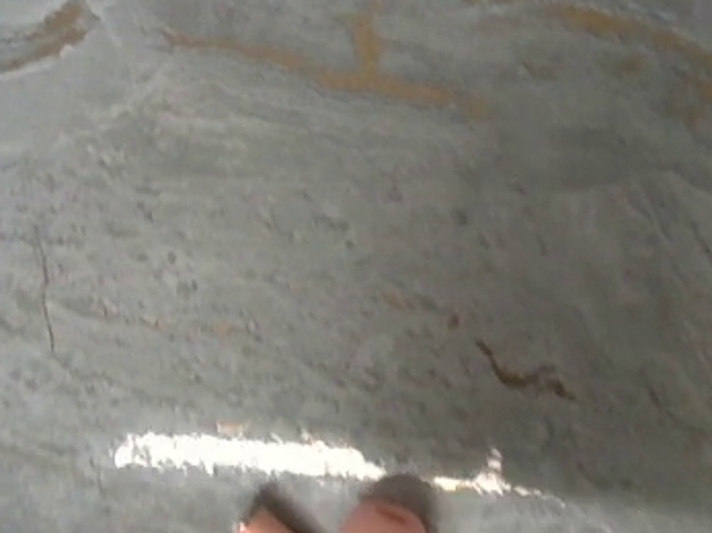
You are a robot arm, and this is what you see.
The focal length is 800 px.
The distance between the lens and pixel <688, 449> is 0.110 meters.
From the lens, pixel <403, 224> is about 0.117 meters away.
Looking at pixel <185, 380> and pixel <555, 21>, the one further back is pixel <185, 380>.
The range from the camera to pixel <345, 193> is 0.119 meters.
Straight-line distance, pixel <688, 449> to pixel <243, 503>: 0.071 meters.
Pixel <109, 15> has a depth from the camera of 0.124 meters.
